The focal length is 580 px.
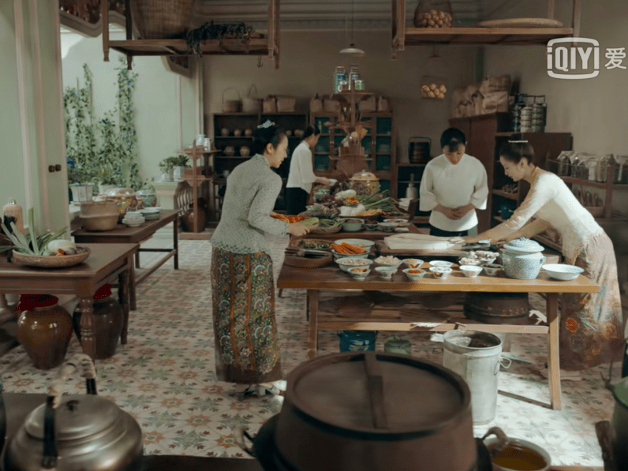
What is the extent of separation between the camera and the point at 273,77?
11696 mm

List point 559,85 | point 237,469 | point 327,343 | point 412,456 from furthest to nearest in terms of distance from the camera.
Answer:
point 559,85 → point 327,343 → point 237,469 → point 412,456

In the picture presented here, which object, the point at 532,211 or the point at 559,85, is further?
the point at 559,85

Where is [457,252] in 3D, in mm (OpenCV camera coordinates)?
(1053, 122, 4312)

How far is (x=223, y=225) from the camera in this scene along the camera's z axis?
384 centimetres

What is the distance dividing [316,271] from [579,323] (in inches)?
79.2

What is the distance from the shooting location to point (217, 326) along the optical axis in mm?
3939

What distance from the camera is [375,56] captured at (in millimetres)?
11618

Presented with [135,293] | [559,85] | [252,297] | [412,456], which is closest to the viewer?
[412,456]

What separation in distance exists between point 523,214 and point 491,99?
513 cm

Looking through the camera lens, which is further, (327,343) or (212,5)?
(212,5)

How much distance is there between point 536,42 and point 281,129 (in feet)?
7.50

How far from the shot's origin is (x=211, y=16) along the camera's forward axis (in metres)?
11.2

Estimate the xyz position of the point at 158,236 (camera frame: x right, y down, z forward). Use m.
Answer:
(-2.77, 0.01, 10.22)

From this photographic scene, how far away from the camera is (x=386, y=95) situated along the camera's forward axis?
11671mm

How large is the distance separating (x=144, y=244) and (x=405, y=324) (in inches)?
273

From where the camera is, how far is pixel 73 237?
5.57 metres

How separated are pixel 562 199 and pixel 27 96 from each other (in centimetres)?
437

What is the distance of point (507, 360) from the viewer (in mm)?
4607

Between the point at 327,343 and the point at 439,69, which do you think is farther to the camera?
the point at 439,69

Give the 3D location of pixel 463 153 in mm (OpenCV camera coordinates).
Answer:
(1445, -794, 5672)

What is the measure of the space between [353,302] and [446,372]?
2720mm

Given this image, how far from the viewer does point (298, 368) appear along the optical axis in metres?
1.34
